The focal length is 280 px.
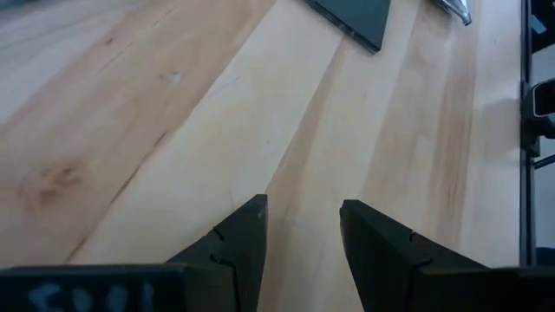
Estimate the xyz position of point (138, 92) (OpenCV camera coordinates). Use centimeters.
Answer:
(-5.8, -2.7, 11.4)

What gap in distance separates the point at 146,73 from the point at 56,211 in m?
0.062

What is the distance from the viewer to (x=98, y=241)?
0.095 m

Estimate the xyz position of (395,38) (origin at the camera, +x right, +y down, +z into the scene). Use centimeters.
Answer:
(8.8, -9.2, 21.4)

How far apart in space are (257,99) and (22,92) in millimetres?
91

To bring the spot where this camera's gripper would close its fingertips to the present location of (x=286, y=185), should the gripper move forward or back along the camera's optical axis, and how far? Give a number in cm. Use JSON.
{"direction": "forward", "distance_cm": 2.7}

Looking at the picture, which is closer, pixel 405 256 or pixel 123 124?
pixel 405 256

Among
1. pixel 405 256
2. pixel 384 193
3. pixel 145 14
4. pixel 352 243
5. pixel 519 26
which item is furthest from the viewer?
pixel 519 26

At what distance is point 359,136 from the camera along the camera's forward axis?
169 millimetres

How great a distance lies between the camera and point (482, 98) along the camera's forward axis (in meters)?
0.251

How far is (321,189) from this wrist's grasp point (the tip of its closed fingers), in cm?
3.8

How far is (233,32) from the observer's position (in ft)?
0.477

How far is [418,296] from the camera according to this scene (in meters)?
0.057

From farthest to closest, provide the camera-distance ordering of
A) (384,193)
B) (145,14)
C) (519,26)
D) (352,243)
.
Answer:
(519,26) > (384,193) > (145,14) > (352,243)

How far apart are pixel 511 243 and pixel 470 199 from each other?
5.1 cm

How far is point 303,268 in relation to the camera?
0.425 ft

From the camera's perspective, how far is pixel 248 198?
12.6 cm

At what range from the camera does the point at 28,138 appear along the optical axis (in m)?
0.093

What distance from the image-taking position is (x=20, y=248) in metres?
0.085

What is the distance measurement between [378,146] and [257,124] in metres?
0.082

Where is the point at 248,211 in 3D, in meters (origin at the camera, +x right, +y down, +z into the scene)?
(-0.010, 0.017, 0.089)

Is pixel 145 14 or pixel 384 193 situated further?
pixel 384 193

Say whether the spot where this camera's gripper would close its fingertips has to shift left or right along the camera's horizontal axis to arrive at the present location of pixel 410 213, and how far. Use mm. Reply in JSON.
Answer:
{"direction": "right", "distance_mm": 71}

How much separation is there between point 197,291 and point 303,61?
5.80 inches

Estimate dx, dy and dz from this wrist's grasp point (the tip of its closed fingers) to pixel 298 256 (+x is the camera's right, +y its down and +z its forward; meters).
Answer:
(-0.001, 0.026, 0.020)

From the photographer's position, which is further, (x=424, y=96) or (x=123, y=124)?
(x=424, y=96)

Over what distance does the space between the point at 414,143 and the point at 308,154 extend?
0.090m
